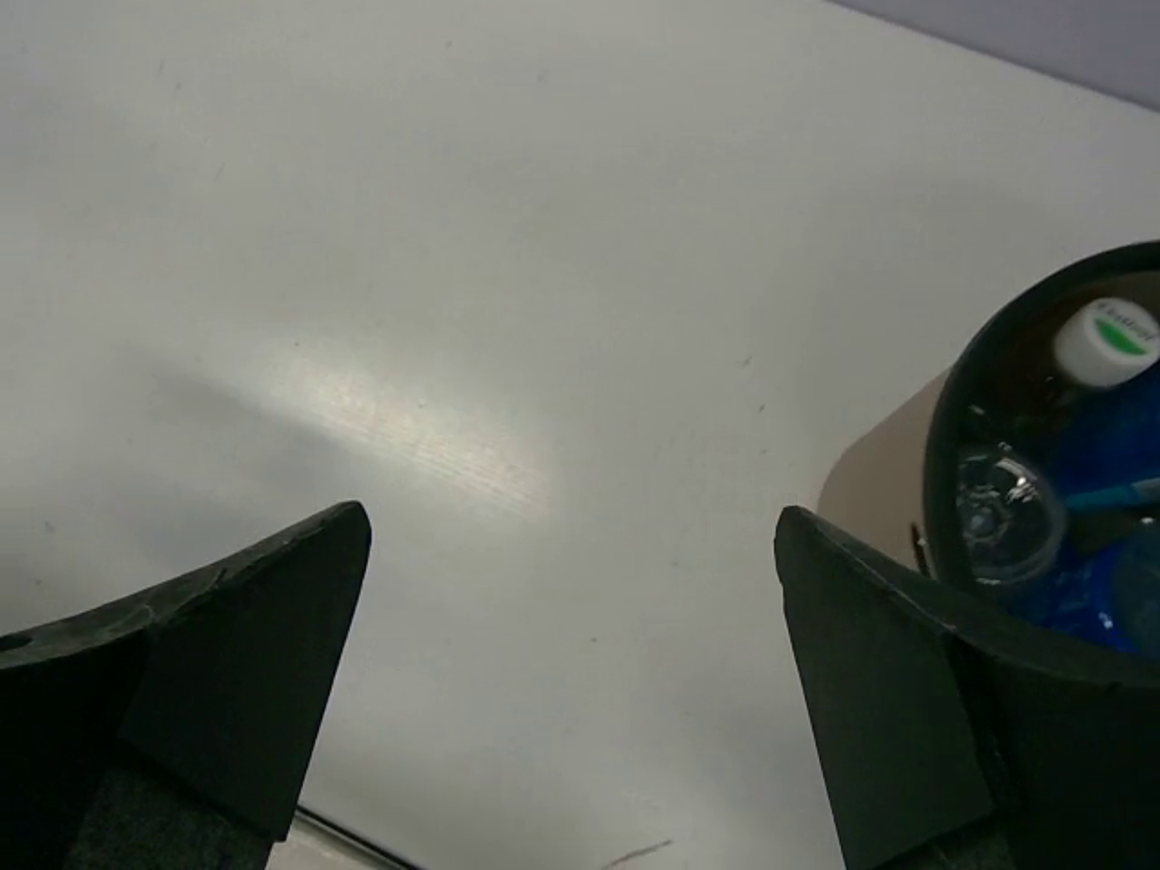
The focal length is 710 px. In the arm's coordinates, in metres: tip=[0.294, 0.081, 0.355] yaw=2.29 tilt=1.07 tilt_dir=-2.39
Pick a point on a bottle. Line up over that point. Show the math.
Bottle: at (1012, 521)
Going straight down, the gripper lands at: (625, 559)
Gap right in the image ≈ 0.165 m
Gap up in the image ≈ 0.010 m
Image right, in the arm's axes = (cos(yaw), sin(yaw)) = (cos(2.29), sin(2.29)) = (-0.659, 0.752)
Image up, in the arm's axes = (-sin(yaw), cos(yaw)) = (-0.752, -0.659)
Move = gap right * image right + gap up * image up = 0.165 * (-0.659, 0.752) + 0.010 * (-0.752, -0.659) = (-0.116, 0.117) m
New position = tip + move = (0.294, 0.081) + (-0.116, 0.117) = (0.178, 0.198) m
Length of the move = sqrt((-0.116)^2 + 0.117^2) = 0.165 m
Already lined up (within 0.02 m)? 0.165 >= 0.02, so no
